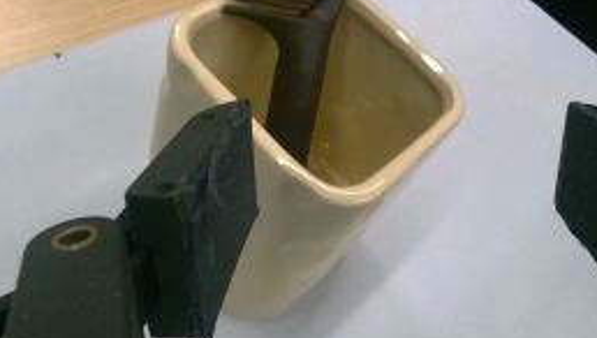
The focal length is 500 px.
100 millimetres — is the point at (x=276, y=103) closer than that to the camera?
(1) No (2) Yes
Answer:
1
Say the depth of the wooden strip at (x=5, y=1).
(1) 603 millimetres (2) 303 millimetres
Answer:
2
Estimate how far the point at (x=549, y=234) lies from the wooden strip at (x=5, y=1) in the physical scene.
(1) 130 millimetres (2) 214 millimetres (3) 353 millimetres
Answer:
3
If I drew a straight line from the point at (x=156, y=278) to the cup at (x=329, y=200), how long would it be?
(1) 65 millimetres (2) 103 millimetres
Answer:
1
How far does the cup at (x=329, y=200) lie from the point of view of this shot?
(1) 134 millimetres (2) 65 millimetres
Answer:
1
Next: the point at (x=156, y=278) or the point at (x=549, y=126), which is closer to the camera?
(1) the point at (x=156, y=278) (2) the point at (x=549, y=126)
Answer:
1
Range to the point at (x=549, y=234)?
(1) 300 millimetres (2) 196 millimetres
Answer:
1
Give the depth of the point at (x=584, y=318) relative to the camera.
(1) 273 millimetres (2) 598 millimetres (3) 125 millimetres
Answer:
1
